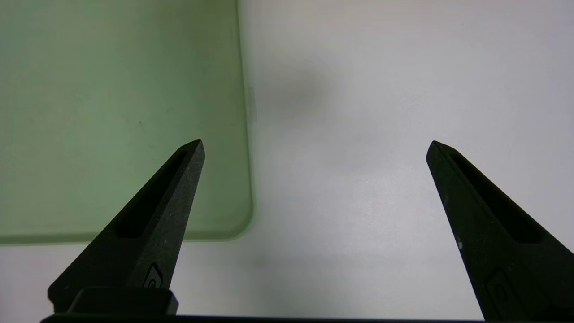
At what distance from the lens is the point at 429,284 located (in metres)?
0.281

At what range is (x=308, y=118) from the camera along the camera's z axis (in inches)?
10.56

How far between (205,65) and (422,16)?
0.197 m

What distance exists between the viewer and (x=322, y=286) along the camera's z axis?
11.40 inches

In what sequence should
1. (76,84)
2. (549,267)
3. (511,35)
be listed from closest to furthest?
(549,267), (511,35), (76,84)

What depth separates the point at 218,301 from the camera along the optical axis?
0.985 ft

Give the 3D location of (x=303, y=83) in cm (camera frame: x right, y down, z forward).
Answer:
(1.3, -7.3, 26.5)

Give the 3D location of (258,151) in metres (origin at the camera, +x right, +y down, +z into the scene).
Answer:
(-0.029, -0.011, 0.276)

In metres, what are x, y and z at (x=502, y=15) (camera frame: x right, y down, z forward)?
(0.182, -0.126, 0.246)

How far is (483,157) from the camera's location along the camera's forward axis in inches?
10.31

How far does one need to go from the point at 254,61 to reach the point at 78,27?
0.169m

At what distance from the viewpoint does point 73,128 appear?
0.283 m

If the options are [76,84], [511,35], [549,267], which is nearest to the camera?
[549,267]

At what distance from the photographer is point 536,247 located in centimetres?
6.8

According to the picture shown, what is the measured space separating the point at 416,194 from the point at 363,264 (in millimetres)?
85

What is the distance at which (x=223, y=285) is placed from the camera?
29.7 centimetres

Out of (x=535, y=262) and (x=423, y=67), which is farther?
(x=423, y=67)

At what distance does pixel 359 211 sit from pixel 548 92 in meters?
0.193

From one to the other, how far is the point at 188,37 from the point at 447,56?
232mm

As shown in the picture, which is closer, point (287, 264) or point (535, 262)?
point (535, 262)

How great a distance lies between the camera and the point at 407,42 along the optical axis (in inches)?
9.99

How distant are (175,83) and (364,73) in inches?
6.84
